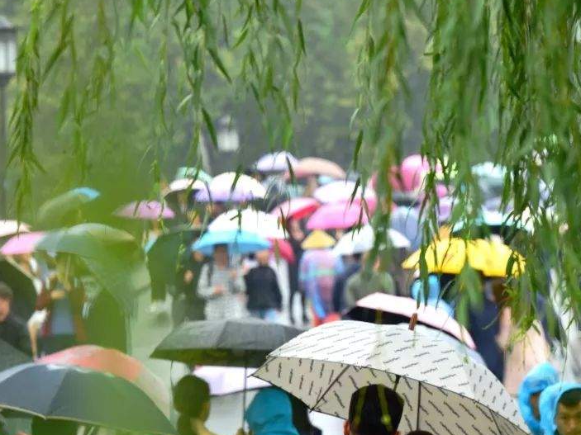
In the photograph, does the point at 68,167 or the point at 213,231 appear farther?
the point at 213,231

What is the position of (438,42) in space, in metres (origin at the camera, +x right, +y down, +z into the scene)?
(0.33, -0.39, 3.96)

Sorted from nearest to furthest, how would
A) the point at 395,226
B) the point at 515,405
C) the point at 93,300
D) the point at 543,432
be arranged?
1. the point at 93,300
2. the point at 515,405
3. the point at 543,432
4. the point at 395,226

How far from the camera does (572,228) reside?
13.4 ft

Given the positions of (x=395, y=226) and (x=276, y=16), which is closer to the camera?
(x=276, y=16)

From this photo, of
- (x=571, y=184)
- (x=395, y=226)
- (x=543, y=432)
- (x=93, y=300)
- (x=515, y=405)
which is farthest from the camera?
(x=395, y=226)

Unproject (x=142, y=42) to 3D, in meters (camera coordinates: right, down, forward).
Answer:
(-0.38, -0.46, 4.59)

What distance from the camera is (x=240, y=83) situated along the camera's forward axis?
14.4ft

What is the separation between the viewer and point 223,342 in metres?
8.18

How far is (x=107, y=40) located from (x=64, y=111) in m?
0.20

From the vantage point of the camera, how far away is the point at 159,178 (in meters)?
4.43

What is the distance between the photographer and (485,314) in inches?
463

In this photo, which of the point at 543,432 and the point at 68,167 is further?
the point at 543,432

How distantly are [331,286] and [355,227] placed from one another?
57.5 feet

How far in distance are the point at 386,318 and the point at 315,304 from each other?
13.5 meters

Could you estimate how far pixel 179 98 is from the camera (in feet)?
14.9

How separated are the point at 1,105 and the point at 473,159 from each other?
57.1 ft

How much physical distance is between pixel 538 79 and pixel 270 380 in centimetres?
247

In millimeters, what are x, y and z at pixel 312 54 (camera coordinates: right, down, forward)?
(806, -5886, 63836)

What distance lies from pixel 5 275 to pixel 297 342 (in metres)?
7.10

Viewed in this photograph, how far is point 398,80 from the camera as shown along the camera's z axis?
3.71m

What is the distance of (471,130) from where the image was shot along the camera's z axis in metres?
3.80

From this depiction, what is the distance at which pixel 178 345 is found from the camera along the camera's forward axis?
8.04 meters
